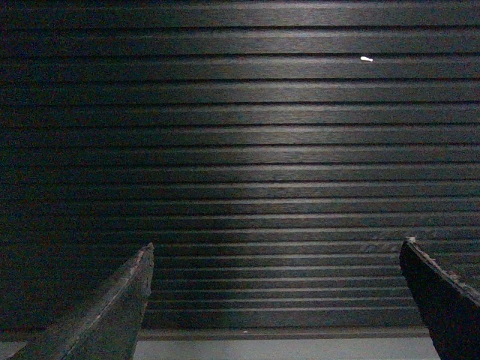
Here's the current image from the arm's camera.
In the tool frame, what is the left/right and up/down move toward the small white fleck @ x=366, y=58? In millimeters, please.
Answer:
96 mm to the right and 33 mm up
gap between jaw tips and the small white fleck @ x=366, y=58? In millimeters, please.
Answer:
242 mm
